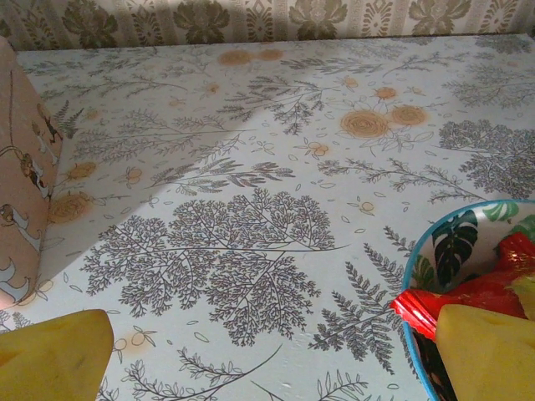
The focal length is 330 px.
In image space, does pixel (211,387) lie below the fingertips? Yep.
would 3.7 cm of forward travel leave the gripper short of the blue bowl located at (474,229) Yep.
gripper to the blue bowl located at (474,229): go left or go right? Right.
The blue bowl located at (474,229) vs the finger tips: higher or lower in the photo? Higher.
